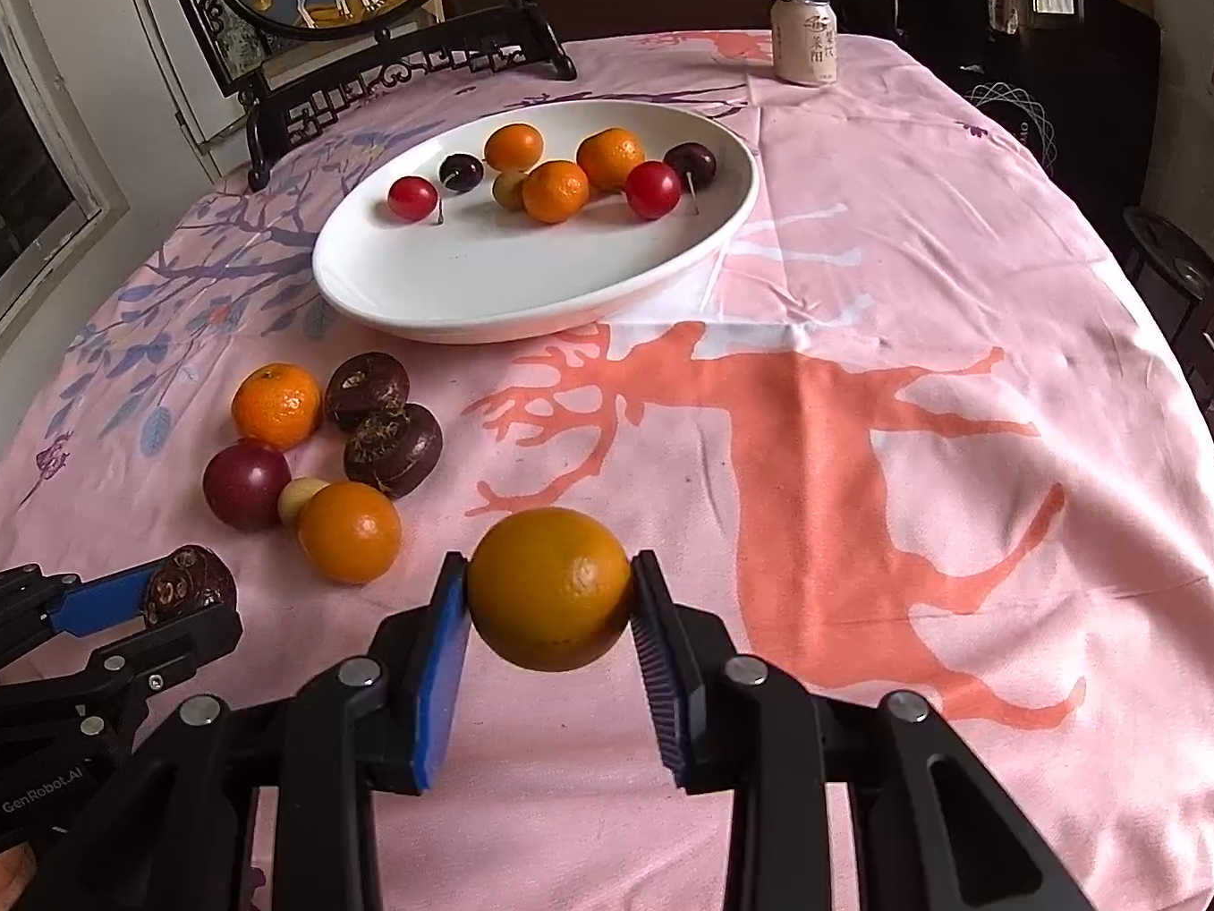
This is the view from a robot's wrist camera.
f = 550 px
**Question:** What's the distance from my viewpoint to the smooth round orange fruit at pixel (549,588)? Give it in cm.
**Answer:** The camera is 10.6 centimetres from the smooth round orange fruit at pixel (549,588).

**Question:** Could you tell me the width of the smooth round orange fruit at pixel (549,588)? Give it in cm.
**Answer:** About 3.4 centimetres across.

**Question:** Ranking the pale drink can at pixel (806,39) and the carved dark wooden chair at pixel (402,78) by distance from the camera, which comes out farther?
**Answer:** The more distant is the carved dark wooden chair.

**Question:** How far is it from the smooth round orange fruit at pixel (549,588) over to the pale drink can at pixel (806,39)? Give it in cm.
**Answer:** Around 52.3 centimetres.

